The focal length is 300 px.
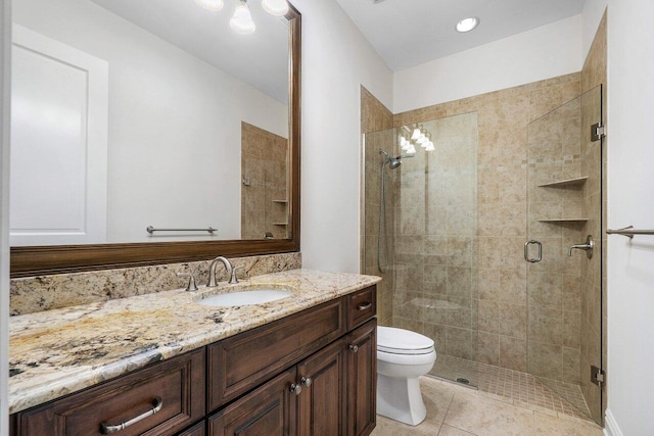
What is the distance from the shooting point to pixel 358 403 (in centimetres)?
141

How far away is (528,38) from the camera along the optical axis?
7.99 feet

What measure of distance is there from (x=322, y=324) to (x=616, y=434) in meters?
1.58

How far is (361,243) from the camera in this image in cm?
246

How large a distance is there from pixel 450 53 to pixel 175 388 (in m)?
3.15

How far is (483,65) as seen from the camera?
2.62 m

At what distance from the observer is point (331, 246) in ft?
6.90

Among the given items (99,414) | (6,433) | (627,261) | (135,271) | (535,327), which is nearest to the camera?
(6,433)

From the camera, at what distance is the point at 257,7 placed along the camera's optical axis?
1609 millimetres

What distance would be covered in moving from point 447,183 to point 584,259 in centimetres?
104

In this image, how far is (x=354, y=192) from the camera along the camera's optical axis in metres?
2.39

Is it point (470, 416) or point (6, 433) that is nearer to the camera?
point (6, 433)

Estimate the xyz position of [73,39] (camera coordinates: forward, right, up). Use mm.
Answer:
(964, -814, 573)

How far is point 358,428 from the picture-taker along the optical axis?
1410 mm

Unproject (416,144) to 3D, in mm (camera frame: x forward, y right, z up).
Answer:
(2449, 728, 599)

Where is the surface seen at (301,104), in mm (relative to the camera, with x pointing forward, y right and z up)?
(1872, -156, 706)

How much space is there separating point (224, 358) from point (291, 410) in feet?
1.32

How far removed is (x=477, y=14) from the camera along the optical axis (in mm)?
2254

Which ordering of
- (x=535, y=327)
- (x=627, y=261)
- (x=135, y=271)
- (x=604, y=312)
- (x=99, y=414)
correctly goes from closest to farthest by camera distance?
(x=99, y=414) → (x=135, y=271) → (x=627, y=261) → (x=604, y=312) → (x=535, y=327)

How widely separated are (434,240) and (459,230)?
20cm

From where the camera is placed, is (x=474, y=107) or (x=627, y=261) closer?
(x=627, y=261)

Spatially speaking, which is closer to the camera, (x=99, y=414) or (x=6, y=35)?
(x=6, y=35)

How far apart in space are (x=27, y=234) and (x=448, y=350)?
99.7 inches
